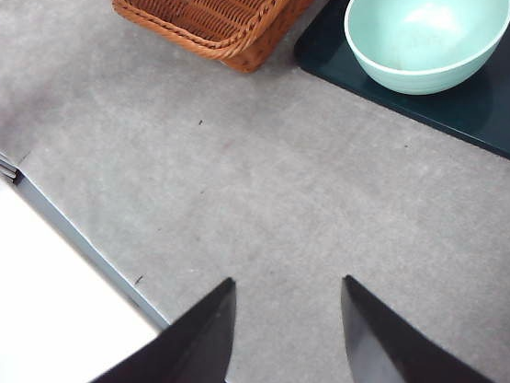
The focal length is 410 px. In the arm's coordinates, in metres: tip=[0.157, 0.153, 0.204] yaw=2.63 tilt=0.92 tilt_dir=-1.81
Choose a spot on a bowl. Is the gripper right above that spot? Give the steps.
Bowl: pixel (429, 26)
Where the gripper would land: (375, 363)
Offset right in the picture ≈ 0.075 m
Offset up in the picture ≈ 0.270 m
Picture right, in the arm's axes = (cos(yaw), sin(yaw)) = (cos(2.63), sin(2.63)) = (-0.872, 0.490)
Picture up, in the arm's axes = (-sin(yaw), cos(yaw)) = (-0.490, -0.872)
Move = offset right × picture right + offset up × picture up = 0.075 × (-0.872, 0.490) + 0.270 × (-0.490, -0.872) = (-0.198, -0.199) m
Target = tip + move = (0.157, 0.153) + (-0.198, -0.199) = (-0.041, -0.046) m
Length of the move = √((-0.198)² + (-0.199)²) = 0.281 m
Lined up (within 0.02 m)? 0.281 ≥ 0.02, so no
